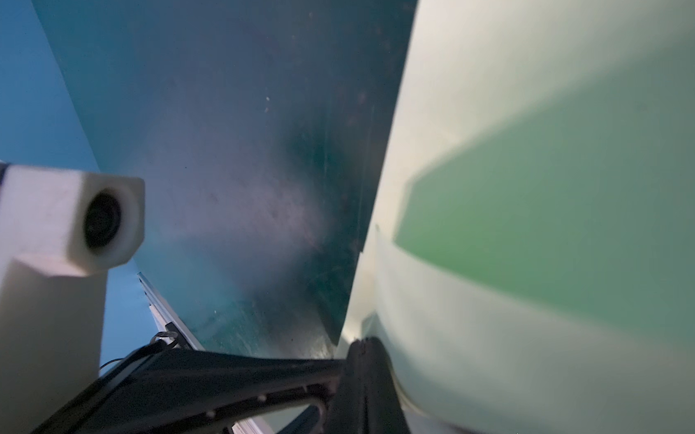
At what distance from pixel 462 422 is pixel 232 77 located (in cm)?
12.8

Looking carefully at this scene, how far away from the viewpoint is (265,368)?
0.093 metres

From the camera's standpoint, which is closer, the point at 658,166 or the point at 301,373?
the point at 658,166

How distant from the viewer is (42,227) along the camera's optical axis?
77 millimetres

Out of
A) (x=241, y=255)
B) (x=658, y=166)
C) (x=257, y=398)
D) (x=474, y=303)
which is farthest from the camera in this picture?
(x=241, y=255)

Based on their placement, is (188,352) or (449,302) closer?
(449,302)

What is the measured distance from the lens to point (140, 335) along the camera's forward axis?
64.3 cm

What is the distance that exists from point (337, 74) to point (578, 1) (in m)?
0.049

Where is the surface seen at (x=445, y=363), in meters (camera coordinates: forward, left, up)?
(0.072, -0.025, -0.035)

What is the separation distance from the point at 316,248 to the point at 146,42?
0.149 metres

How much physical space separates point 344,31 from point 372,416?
8.6 centimetres

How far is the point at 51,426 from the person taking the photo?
8.2 centimetres

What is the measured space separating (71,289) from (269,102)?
0.084 metres

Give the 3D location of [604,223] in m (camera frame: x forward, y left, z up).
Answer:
(0.042, -0.040, -0.001)

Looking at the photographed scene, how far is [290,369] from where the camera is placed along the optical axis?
3.68 inches

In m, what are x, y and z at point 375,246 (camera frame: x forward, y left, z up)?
(0.079, -0.008, -0.007)

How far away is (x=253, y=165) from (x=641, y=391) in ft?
0.398

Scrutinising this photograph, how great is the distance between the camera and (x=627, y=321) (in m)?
0.044

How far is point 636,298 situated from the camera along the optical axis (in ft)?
0.137

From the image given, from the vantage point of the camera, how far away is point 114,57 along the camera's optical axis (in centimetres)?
20.5

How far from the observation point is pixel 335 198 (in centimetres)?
8.5

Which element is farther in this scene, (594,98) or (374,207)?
(374,207)

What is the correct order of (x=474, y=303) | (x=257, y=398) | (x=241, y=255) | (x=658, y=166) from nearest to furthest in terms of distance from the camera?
1. (x=658, y=166)
2. (x=474, y=303)
3. (x=257, y=398)
4. (x=241, y=255)
